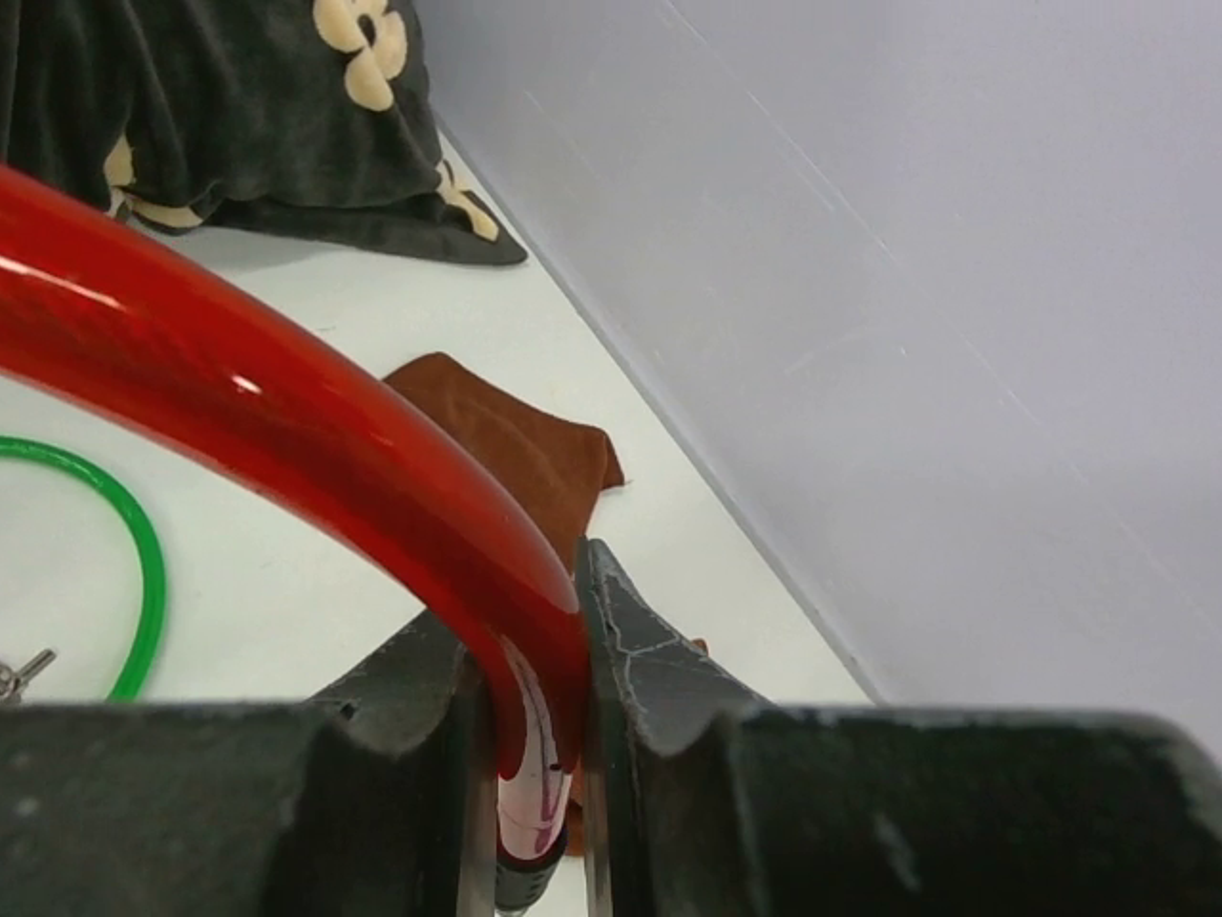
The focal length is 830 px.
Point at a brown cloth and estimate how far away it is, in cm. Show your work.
Location: (545, 453)
Edge pixels: (443, 354), (593, 509)
Size in the image = sqrt((593 - 443)^2 + (509 - 354)^2) = 216 px
Actual size ≈ 16.7 cm
Distance = focal length * actual size / size in the image = 830 * 16.7 / 216 = 64.2 cm
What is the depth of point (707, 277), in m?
0.70
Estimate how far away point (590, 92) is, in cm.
71.4
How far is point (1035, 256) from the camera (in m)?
0.53
